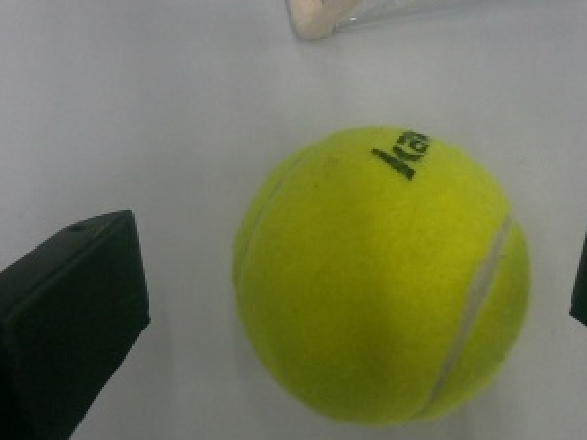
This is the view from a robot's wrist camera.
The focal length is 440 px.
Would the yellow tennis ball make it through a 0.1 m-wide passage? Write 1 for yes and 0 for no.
1
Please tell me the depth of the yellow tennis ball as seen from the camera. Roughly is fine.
0.07 m
